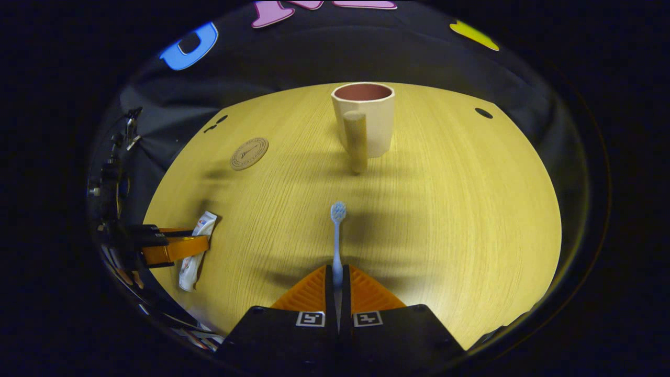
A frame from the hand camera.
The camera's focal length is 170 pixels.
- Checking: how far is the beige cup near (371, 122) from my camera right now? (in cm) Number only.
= 18.0
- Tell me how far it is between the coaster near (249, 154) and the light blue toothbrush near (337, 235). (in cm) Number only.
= 25.7
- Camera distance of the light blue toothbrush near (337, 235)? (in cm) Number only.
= 17.4
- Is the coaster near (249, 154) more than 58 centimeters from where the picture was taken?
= No.
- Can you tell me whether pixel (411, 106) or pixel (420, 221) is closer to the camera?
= pixel (420, 221)
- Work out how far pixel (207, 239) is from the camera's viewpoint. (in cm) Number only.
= 19.9
